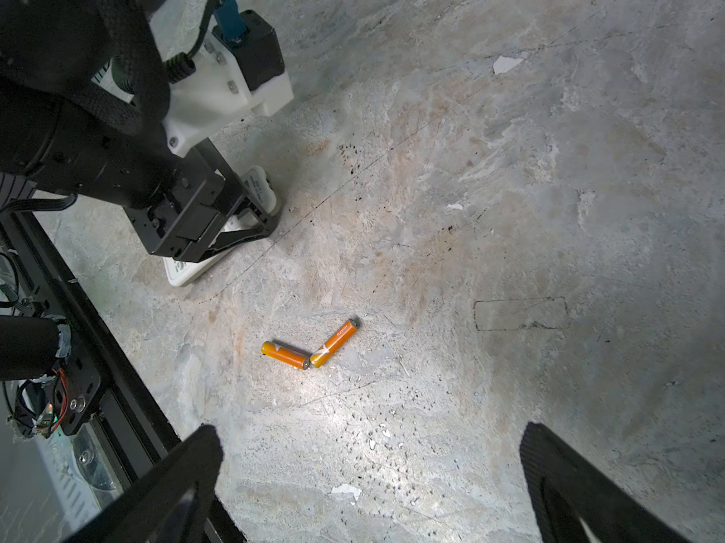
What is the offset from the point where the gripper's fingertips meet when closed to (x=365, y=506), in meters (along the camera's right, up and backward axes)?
(0.001, -0.099, -0.113)

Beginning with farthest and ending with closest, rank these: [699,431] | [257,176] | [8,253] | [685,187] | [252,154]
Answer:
[8,253] → [252,154] → [257,176] → [685,187] → [699,431]

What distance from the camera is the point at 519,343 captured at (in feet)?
0.63

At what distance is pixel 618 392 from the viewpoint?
0.17 meters

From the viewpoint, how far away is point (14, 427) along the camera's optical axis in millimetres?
368

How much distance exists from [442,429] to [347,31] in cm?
34.1

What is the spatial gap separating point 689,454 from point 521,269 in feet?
0.39

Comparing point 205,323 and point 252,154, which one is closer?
point 205,323

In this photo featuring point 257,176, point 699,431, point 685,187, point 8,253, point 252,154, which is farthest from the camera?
point 8,253

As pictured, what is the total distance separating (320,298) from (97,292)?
0.996 feet

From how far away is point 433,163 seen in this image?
238 millimetres

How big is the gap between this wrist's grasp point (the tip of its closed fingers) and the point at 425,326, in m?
0.13

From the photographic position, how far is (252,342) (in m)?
0.27

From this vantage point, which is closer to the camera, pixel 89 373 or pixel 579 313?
pixel 579 313

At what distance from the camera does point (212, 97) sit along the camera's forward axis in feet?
0.61

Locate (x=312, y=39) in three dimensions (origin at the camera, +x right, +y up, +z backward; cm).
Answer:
(-5.2, 22.7, -31.7)

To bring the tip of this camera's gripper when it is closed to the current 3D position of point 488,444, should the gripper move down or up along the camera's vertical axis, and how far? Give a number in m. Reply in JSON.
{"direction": "down", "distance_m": 0.050}

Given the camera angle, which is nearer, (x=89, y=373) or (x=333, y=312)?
(x=333, y=312)

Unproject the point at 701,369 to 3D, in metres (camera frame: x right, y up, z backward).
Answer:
(0.178, -0.049, -0.157)

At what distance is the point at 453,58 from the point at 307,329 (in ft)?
0.79

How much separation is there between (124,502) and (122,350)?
352 mm

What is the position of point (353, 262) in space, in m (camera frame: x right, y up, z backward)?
(-0.006, 0.007, -0.247)

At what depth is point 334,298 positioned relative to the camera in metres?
0.25

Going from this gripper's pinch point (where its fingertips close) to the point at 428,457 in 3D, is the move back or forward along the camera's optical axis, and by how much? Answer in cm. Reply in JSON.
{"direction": "forward", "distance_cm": 10.4}

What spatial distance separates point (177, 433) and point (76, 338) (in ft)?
0.59

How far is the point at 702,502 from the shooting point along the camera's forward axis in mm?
148

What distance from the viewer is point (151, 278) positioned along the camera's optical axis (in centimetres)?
33.8
